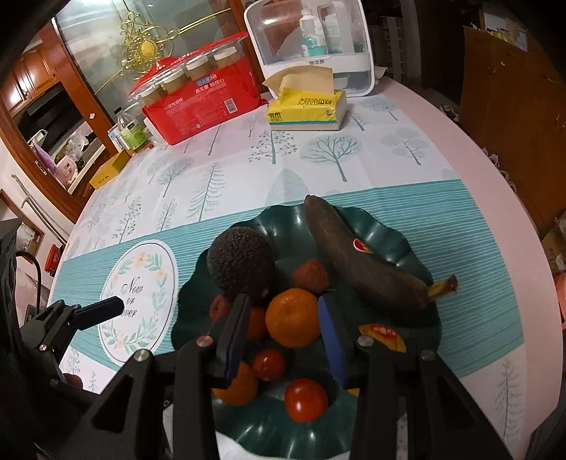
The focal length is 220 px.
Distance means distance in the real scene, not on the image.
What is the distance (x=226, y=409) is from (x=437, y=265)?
23.8cm

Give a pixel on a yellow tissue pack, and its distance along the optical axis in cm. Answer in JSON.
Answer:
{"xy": [305, 109], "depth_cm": 31.5}

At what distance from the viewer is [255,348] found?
0.175 m

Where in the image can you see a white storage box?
[311, 46]

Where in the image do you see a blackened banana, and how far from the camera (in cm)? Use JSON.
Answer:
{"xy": [357, 258], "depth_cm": 16.6}

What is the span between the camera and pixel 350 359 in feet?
0.235

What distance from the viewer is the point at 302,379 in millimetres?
140

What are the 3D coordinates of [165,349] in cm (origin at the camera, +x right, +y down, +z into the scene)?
(-13.8, 12.3, 20.1)

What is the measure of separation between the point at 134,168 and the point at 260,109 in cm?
42.5

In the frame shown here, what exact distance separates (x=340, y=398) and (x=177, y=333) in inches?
6.29

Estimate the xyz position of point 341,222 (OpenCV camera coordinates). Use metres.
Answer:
(0.050, -0.019, 0.186)

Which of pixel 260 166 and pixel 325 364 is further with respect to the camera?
pixel 260 166

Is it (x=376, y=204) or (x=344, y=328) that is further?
(x=376, y=204)

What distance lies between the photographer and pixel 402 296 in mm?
137

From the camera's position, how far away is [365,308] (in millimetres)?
170

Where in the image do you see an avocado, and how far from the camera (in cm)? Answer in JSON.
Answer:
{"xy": [240, 262], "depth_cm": 16.7}

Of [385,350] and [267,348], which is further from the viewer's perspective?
[267,348]

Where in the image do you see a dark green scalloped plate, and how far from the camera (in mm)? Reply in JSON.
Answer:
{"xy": [283, 226], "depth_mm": 225}

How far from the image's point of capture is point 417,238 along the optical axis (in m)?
0.197

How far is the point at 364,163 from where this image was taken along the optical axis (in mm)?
274

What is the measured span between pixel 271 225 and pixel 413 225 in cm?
15.5

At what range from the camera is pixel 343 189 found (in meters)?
0.256
